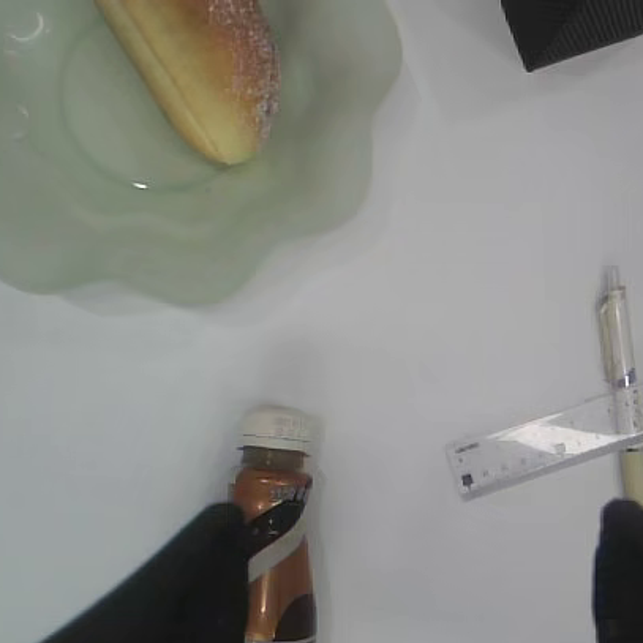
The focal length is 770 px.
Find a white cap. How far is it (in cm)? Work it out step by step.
Pixel: (275, 427)
Endpoints: (244, 424), (311, 431)
Size in pixels = √((311 − 244)² + (431 − 424)²) = 67 px
Actual size ≈ 3.0 cm
Distance = focal length × actual size ÷ size in pixels = 770 × 3.0 ÷ 67 = 34.5 cm
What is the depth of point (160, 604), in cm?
8.8
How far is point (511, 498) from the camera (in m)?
0.396
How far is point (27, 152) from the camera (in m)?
0.361
